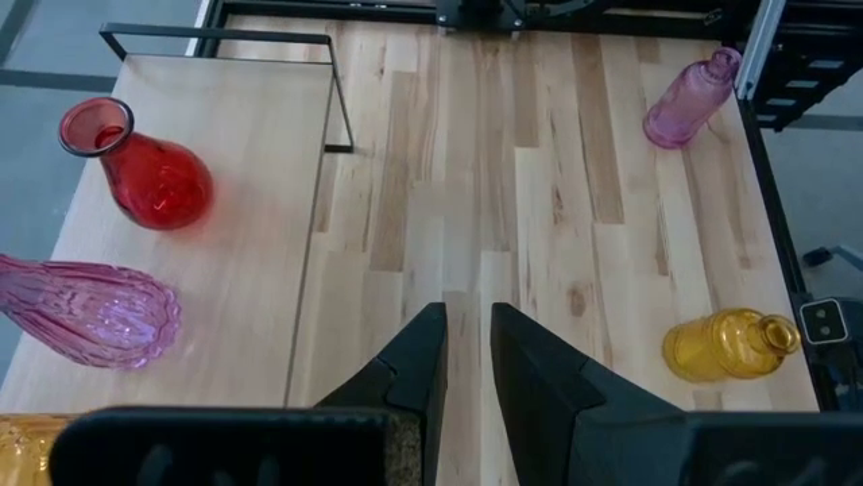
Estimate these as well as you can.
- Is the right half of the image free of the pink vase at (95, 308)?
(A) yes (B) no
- (A)
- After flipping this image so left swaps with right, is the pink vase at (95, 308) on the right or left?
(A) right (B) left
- (A)
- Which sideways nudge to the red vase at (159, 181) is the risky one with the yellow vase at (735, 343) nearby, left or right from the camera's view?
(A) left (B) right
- (B)
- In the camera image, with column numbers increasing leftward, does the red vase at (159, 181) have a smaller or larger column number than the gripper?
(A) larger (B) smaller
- (A)
